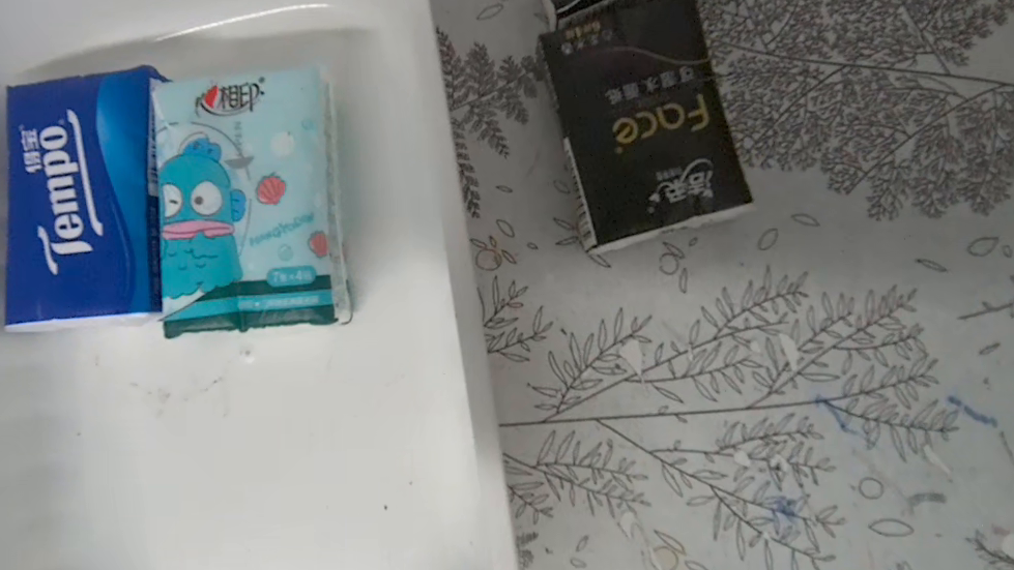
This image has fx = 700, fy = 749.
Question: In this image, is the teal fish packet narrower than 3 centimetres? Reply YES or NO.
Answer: NO

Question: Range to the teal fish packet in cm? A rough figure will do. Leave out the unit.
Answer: 20

